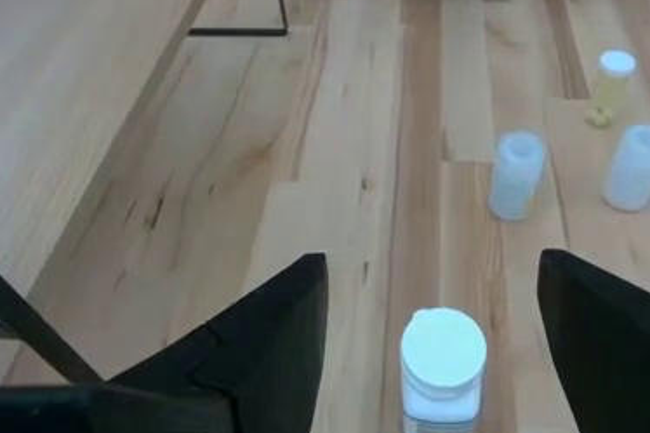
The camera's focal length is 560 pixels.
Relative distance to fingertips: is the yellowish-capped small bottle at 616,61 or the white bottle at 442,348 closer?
Looks like the white bottle.
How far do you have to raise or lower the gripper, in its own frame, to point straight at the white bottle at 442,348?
Shift 0.105 m down.
